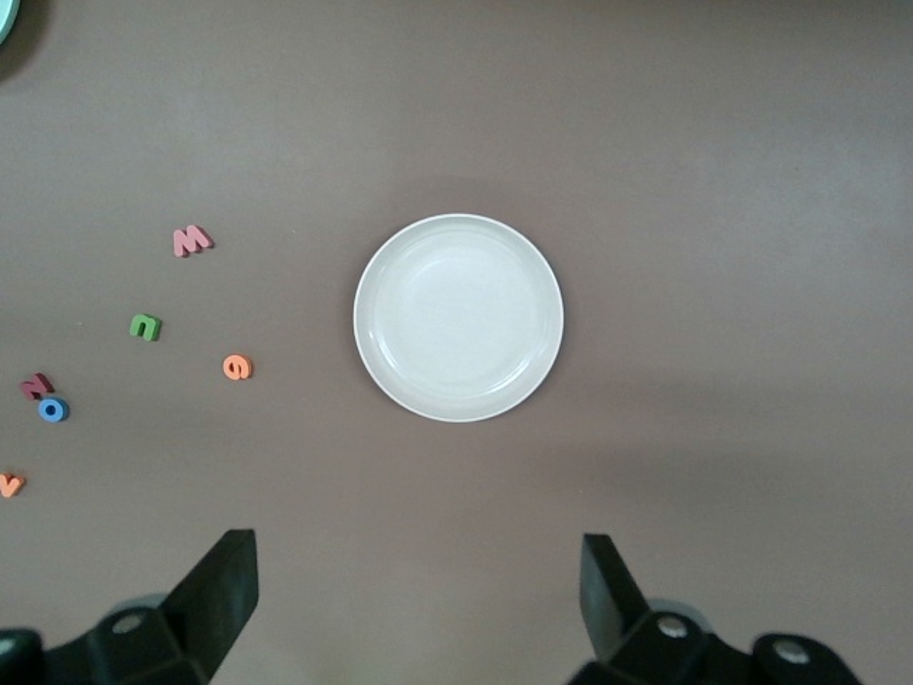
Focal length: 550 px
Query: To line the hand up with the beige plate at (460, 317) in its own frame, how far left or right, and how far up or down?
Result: Right 0.014 m / up 0.042 m
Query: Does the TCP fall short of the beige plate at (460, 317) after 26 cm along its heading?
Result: Yep
